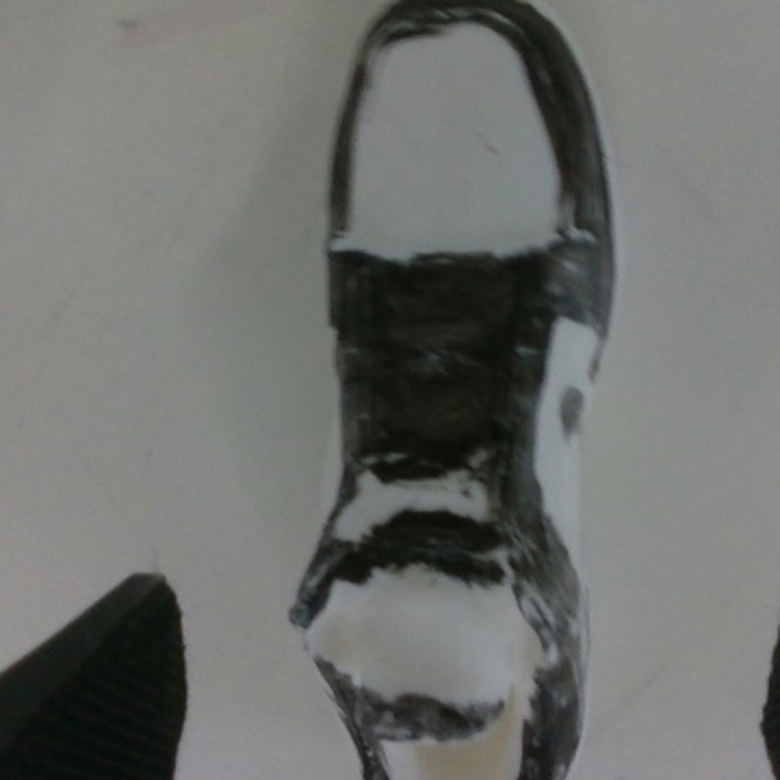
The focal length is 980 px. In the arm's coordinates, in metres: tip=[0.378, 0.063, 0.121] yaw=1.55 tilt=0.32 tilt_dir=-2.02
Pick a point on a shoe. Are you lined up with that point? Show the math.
Shoe: pixel (436, 616)
Spot straight below the gripper: (575, 462)
Offset right in the image ~ -0.018 m
Offset up in the image ~ -0.018 m
Image right, in the arm's axes = (cos(yaw), sin(yaw)) = (cos(1.55), sin(1.55)) = (0.021, 1.000)
Image up, in the arm's axes = (-sin(yaw), cos(yaw)) = (-1.000, 0.021)
Move = offset right * image right + offset up * image up = -0.018 * (0.021, 1.000) + (-0.018) * (-1.000, 0.021) = (0.018, -0.018) m
Goal = tip + move = (0.378, 0.063) + (0.018, -0.018) = (0.396, 0.045) m
Length of the move = sqrt(0.018**2 + (-0.018)**2) = 0.025 m
Lined up (within 0.02 m)? 0.025 >= 0.02, so no
